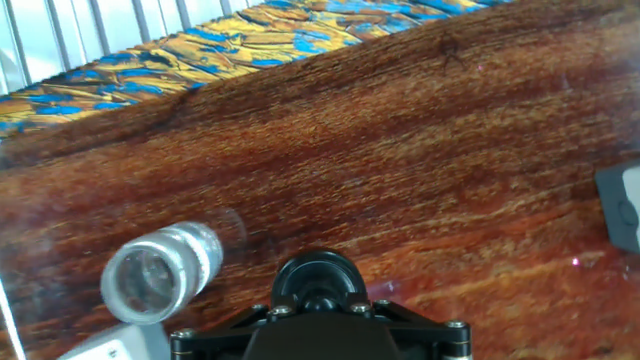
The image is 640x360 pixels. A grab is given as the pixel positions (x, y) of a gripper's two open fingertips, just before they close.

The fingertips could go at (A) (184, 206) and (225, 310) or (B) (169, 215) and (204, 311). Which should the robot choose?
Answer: B

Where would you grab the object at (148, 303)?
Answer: [[130, 228], [189, 317]]

